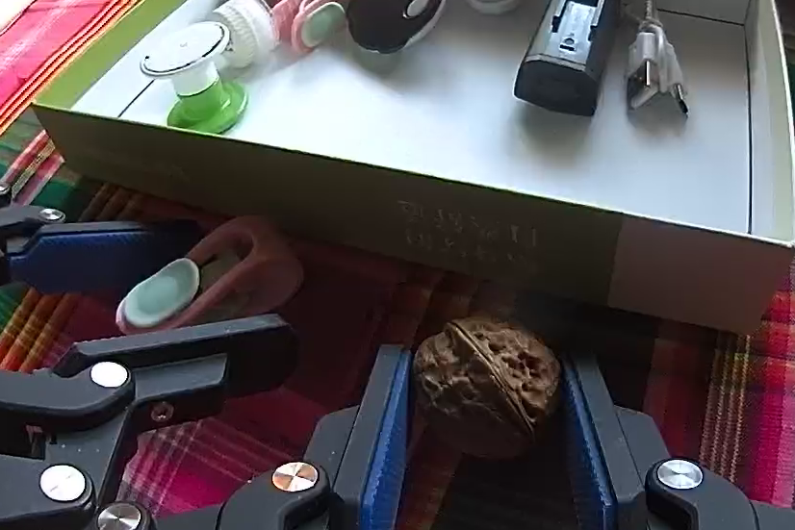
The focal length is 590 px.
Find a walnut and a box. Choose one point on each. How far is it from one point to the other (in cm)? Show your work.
Walnut: pixel (485, 378), depth ≈ 10.6 cm
Box: pixel (480, 188), depth ≈ 12.2 cm
Offset in the image plane ≈ 3.6 cm
Depth offset = 12.2 - 10.6 = 1.6 cm
Distance = √(offset in the image plane² + depth offset²) = √(3.6² + 1.6²) = 3.9 cm
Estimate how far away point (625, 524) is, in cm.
7.1
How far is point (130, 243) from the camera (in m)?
0.140
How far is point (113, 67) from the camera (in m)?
0.202
